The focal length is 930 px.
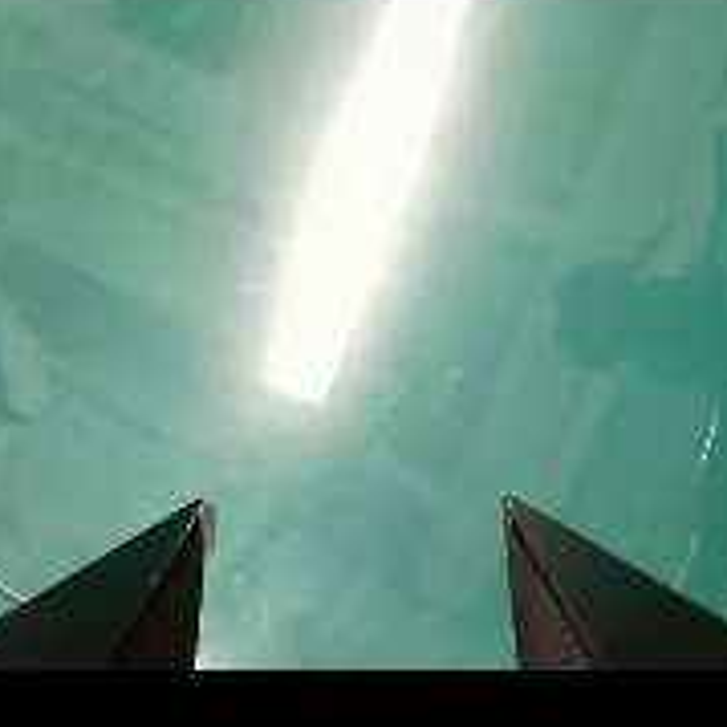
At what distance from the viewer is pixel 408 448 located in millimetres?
322

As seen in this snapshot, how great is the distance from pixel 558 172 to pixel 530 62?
3.4 cm

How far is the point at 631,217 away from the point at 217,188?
0.138 meters

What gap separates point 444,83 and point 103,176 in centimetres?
13.0

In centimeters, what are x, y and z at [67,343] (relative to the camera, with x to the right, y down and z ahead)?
(-11.6, -0.8, 35.8)

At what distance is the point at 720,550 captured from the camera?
29.6cm

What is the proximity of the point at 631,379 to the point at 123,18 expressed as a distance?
0.690 feet

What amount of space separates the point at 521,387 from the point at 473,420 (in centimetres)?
2.0

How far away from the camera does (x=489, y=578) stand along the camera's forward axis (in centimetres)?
32.3

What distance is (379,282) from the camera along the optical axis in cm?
31.3

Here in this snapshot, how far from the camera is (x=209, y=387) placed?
343 millimetres

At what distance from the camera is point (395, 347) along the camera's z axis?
0.316 m

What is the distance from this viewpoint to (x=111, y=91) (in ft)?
1.082

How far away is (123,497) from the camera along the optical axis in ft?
1.200

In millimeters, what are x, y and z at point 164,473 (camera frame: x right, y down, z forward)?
(-77, 43, 357)

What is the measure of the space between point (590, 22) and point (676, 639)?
214 mm

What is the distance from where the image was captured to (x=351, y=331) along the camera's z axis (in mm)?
320

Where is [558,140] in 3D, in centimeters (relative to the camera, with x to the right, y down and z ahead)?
(5.9, -6.7, 28.6)
